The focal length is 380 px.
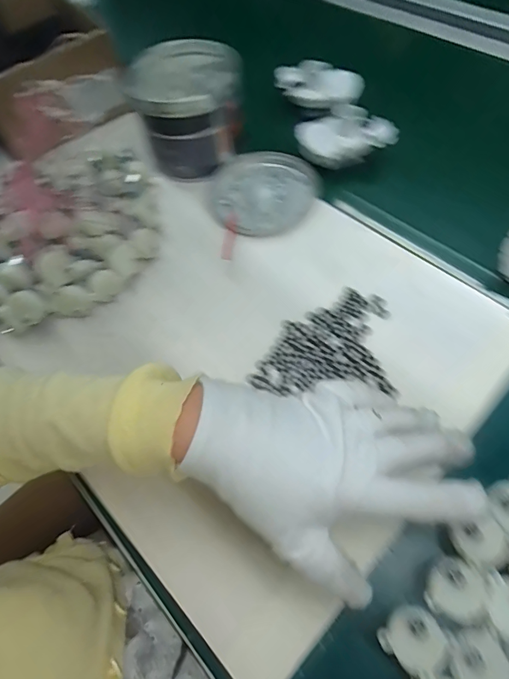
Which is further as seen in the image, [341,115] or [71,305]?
[341,115]

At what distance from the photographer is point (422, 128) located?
790 mm

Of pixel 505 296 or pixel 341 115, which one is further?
pixel 341 115

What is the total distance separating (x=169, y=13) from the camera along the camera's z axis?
0.871 metres

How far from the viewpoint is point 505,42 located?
68.4 cm

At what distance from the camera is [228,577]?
0.950ft

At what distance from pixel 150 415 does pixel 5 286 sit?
27.8cm

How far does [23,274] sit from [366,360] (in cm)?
35.0

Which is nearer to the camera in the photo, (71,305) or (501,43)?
(71,305)

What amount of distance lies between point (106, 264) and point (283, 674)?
0.384 meters

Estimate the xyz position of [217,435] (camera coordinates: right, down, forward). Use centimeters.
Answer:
(-1.9, 5.0, 20.1)

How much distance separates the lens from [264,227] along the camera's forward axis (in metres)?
0.445

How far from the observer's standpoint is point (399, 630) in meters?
0.241

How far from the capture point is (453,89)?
747 millimetres

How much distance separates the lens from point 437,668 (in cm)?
23.1

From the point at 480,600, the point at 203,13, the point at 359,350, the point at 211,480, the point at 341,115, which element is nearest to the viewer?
the point at 211,480

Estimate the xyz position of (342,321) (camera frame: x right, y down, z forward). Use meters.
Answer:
(0.087, -0.018, 0.378)

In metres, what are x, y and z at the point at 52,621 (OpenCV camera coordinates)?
(-0.116, 0.161, 0.219)

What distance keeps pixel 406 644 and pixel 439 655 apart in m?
0.019

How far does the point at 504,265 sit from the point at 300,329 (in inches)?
8.38

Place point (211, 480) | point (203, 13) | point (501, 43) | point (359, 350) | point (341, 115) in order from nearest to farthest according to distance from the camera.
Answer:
point (211, 480) < point (359, 350) < point (341, 115) < point (501, 43) < point (203, 13)

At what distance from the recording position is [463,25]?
0.697 m

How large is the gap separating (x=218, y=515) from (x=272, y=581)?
0.201 feet
